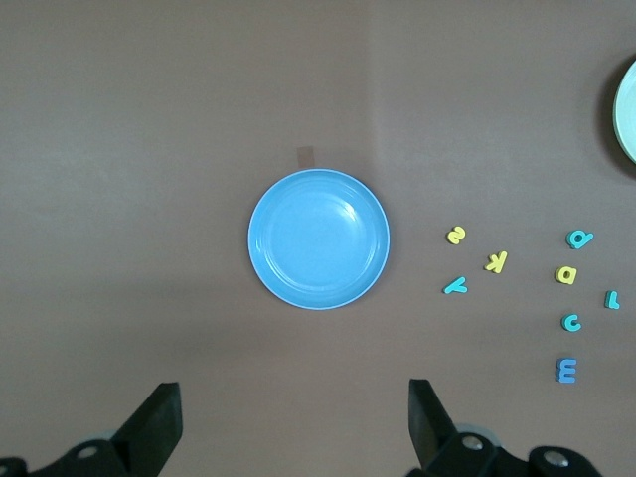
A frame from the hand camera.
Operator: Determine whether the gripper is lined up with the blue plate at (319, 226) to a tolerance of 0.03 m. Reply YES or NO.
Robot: NO
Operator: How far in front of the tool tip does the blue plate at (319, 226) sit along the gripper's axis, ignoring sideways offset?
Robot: Close to 40 cm.
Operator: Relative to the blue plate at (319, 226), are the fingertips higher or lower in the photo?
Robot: In the photo, the fingertips appear lower than the blue plate at (319, 226).
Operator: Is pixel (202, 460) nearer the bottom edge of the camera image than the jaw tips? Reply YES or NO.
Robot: YES.
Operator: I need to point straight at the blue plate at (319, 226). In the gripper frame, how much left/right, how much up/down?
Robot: Move 1 cm to the right and 5 cm up.
